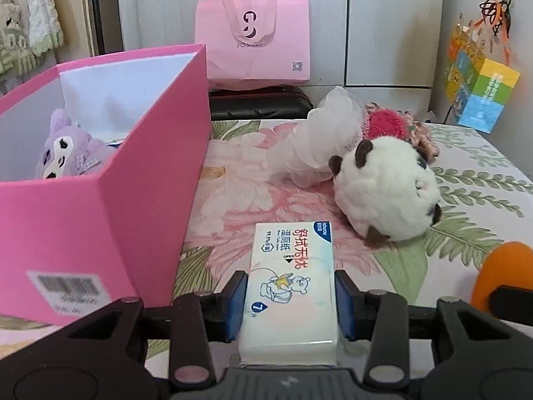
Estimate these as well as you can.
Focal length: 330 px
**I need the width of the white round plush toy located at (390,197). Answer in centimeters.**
Around 7.1 cm, I'd say.

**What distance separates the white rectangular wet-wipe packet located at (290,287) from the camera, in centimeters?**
About 14.0 cm from the camera.

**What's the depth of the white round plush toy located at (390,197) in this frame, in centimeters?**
It's roughly 20.9 cm from the lens.

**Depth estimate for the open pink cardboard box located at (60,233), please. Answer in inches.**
The camera is 4.8 in from the open pink cardboard box located at (60,233).

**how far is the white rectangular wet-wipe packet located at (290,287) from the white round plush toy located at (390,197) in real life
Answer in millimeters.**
Best guess: 103 mm.

